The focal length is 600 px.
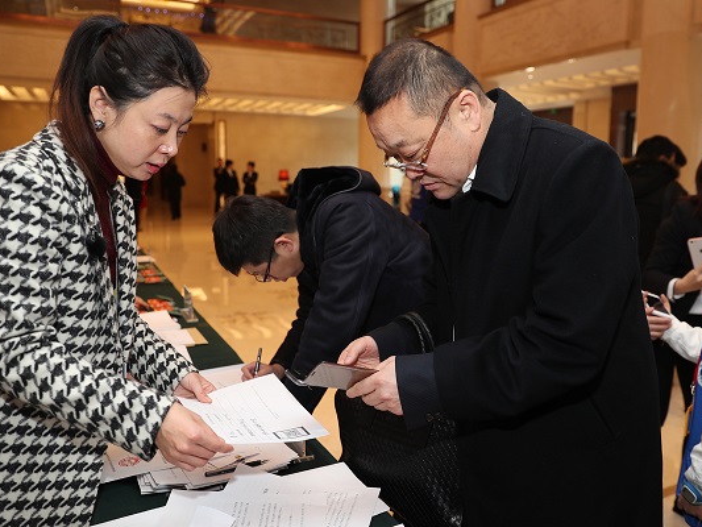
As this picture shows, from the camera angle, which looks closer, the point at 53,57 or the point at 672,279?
the point at 672,279

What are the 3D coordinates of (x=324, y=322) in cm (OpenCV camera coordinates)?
(-7, 16, 159)

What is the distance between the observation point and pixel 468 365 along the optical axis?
1.01 metres

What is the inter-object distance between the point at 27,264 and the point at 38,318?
0.26ft

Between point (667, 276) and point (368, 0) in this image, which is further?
point (368, 0)

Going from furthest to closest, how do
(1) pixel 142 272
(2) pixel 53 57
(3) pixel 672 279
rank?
1. (2) pixel 53 57
2. (1) pixel 142 272
3. (3) pixel 672 279

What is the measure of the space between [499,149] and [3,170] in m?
0.77

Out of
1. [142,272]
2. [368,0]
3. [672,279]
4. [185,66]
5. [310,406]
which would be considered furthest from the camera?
[368,0]

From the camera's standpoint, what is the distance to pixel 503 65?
9.64 m

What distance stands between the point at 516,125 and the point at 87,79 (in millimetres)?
732

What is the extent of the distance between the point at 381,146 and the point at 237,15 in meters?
12.2

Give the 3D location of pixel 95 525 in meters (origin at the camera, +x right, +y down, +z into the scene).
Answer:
(-0.45, 0.46, 1.06)

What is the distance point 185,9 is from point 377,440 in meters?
12.2

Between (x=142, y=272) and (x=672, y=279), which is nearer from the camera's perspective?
(x=672, y=279)

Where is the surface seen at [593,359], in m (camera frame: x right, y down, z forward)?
(0.38, 0.15, 0.96)

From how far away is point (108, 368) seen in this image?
1.08 m

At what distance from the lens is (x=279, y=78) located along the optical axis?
1247cm

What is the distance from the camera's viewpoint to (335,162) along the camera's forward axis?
755 inches

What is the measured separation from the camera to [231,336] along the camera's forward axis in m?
4.77

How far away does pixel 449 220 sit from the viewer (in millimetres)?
1171

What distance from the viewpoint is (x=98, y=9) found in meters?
11.1

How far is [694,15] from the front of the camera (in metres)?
6.66

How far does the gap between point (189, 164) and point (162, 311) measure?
17.6m
